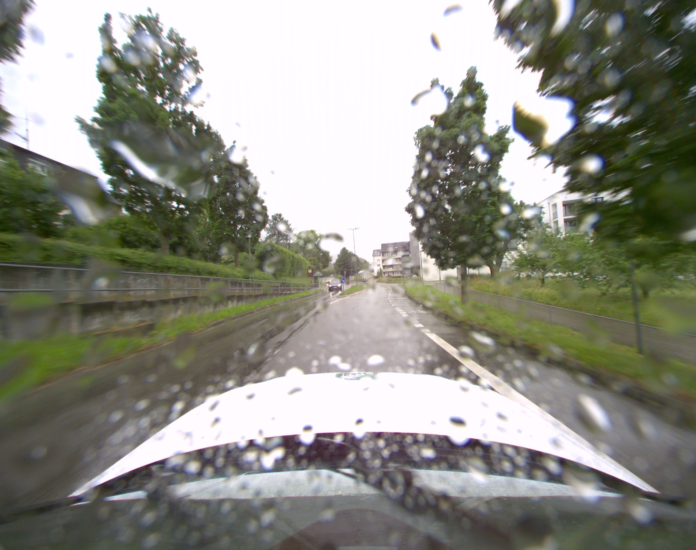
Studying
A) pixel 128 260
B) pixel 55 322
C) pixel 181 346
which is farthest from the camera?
pixel 128 260

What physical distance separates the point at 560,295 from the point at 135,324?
24.0 m

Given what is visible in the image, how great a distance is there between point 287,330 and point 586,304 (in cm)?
1792

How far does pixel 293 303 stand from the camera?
20972mm

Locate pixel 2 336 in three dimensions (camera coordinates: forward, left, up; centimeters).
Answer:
(518, 697, -125)

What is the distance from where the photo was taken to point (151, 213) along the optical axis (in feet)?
42.8

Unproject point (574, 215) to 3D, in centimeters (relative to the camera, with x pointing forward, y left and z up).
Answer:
(502, -426, 111)

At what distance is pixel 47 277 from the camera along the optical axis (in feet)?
25.2

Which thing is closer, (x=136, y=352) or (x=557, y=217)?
(x=136, y=352)

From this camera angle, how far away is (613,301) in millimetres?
15714

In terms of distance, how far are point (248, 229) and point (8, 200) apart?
517 inches

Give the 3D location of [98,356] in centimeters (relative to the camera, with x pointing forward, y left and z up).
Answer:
(551, 540, -173)

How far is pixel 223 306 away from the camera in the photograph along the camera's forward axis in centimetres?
1275

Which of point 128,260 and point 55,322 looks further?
point 128,260

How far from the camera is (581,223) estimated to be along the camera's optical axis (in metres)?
4.07

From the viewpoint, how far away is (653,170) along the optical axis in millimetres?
3499

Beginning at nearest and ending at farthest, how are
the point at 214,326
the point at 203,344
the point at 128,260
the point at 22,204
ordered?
the point at 203,344
the point at 214,326
the point at 128,260
the point at 22,204

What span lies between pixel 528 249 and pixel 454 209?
15.7 metres

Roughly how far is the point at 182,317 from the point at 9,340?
15.6ft

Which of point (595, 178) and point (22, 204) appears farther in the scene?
point (22, 204)

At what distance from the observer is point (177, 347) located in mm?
7658

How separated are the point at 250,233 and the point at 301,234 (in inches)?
2216

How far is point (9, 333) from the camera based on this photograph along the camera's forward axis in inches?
208
